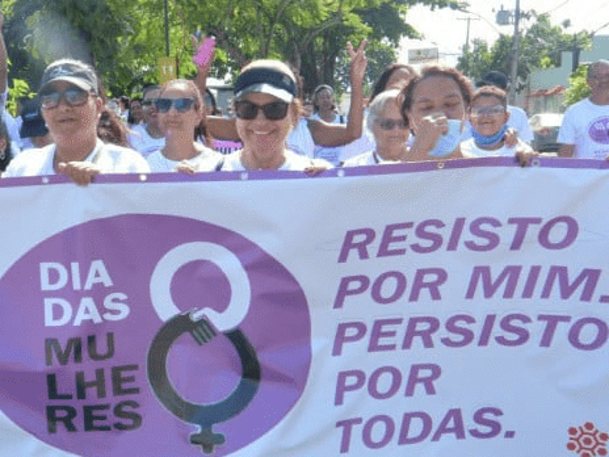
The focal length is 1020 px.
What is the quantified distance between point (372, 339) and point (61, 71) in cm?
141

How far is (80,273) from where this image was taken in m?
3.16

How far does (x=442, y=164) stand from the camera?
3.26 meters

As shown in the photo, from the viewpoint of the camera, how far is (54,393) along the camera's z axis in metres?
3.16

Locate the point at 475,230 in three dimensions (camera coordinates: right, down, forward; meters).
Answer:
(0.52, 0.01, 3.30)

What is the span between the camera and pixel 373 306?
3278 mm

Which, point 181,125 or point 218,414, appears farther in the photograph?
point 181,125

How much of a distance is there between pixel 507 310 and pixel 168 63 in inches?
261

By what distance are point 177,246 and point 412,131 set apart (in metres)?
1.26

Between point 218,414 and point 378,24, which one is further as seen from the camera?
point 378,24

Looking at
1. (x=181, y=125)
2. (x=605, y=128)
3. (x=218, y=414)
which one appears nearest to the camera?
(x=218, y=414)

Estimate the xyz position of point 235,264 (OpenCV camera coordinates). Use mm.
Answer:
(-216, 113, 3204)

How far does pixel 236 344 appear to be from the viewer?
320 cm

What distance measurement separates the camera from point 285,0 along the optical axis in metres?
25.1

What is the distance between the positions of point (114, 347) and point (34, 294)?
31cm

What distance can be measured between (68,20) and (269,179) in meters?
5.01

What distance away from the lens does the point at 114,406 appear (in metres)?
3.18

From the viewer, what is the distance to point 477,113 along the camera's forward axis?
5313mm

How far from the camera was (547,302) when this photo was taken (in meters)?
3.33

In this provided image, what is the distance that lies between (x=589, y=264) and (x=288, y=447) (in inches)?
42.5

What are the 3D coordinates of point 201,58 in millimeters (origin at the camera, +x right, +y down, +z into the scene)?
(-765, -1262, 7597)

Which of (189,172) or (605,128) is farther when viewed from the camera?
(605,128)

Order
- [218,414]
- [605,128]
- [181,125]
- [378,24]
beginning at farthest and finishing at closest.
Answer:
[378,24], [605,128], [181,125], [218,414]
